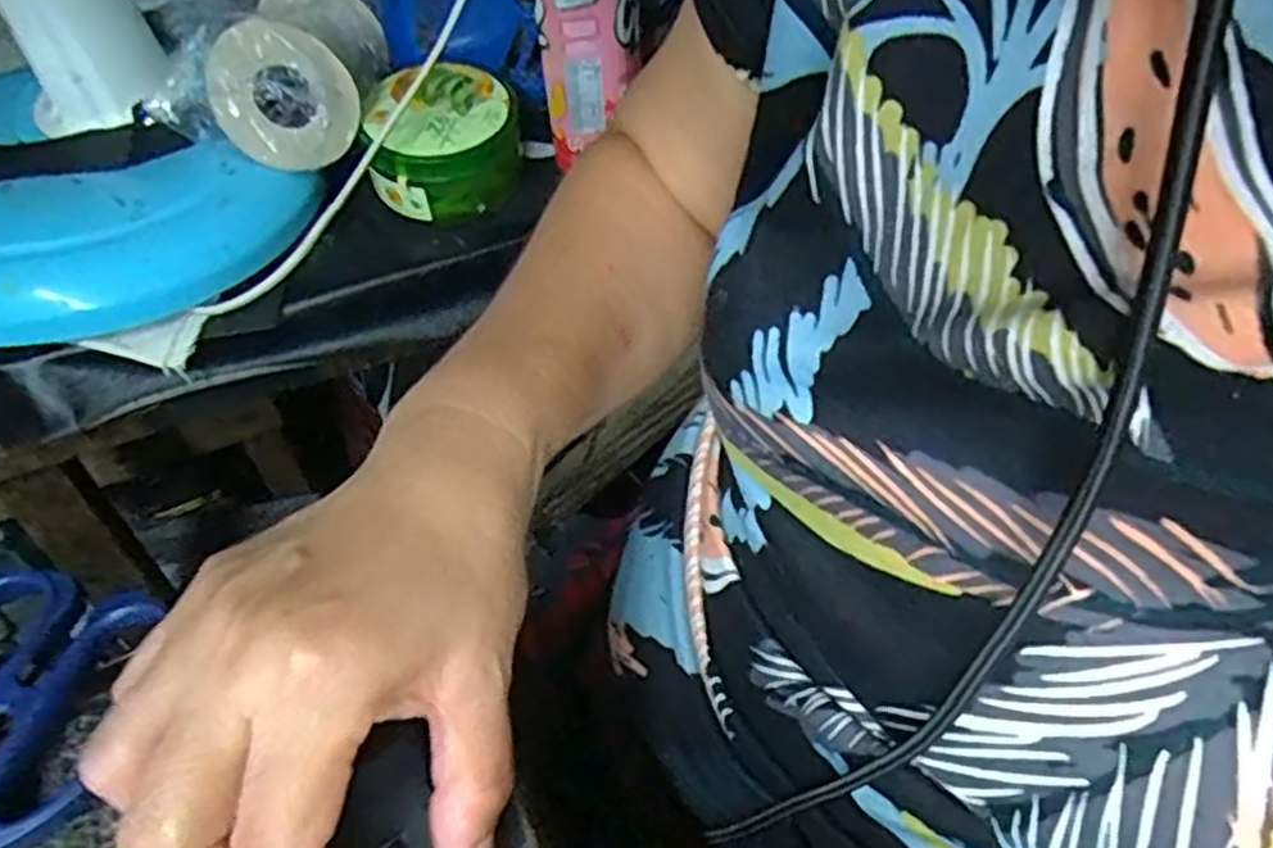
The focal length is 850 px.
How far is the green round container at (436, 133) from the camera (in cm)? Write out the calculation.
Edge pixels: (441, 61), (441, 222)
True size ≈ 10.6 cm
Size in the image = 222 − 61 = 161 px
Depth = focal length × true size / size in the image = 850 × 10.6 / 161 = 56.0 cm
